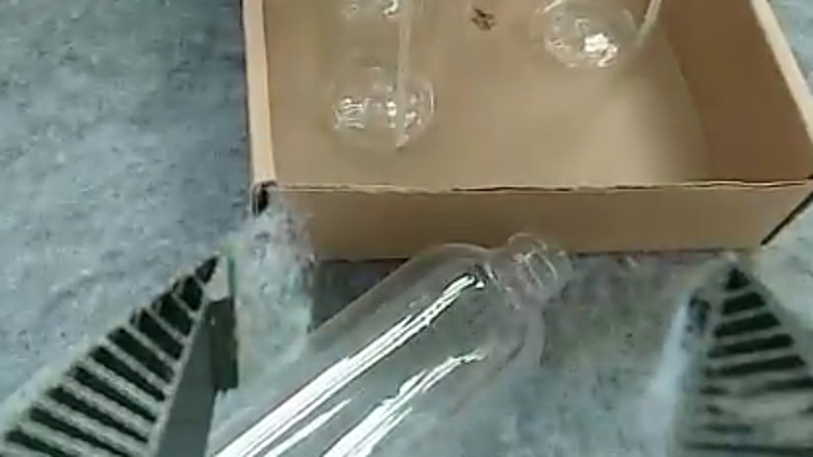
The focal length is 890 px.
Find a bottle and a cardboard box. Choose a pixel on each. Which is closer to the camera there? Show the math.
Bottle: at (335, 438), depth ≈ 22.9 cm
Cardboard box: at (699, 148), depth ≈ 28.3 cm
Comparison: 22.9 < 28.3
Closer: bottle
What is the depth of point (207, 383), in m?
0.119
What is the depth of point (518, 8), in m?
0.314
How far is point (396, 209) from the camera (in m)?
0.235
